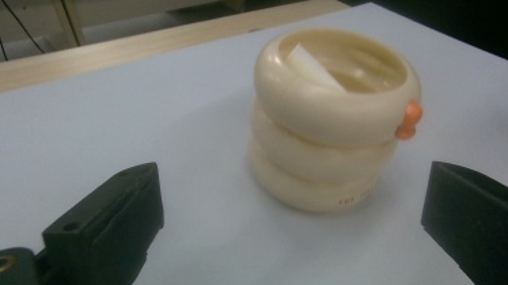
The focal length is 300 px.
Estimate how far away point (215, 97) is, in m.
0.298
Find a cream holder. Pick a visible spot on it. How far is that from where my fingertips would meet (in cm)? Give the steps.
Where the fingertips would meet: at (288, 175), depth ~ 11.4 cm
Cream holder: at (328, 128), depth ~ 15.4 cm
Forward = object depth - fingertip depth = 15.4 - 11.4 = 4.0 cm
Right of the fingertips ~ 2.4 cm
Down from the fingertips ~ -2.2 cm
Straight-line distance = sqrt(forward**2 + right**2 + down**2) = sqrt(4.0**2 + 2.4**2 + (-2.2)**2) = 5.2 cm
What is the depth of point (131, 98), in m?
0.282
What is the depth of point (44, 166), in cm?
21.7
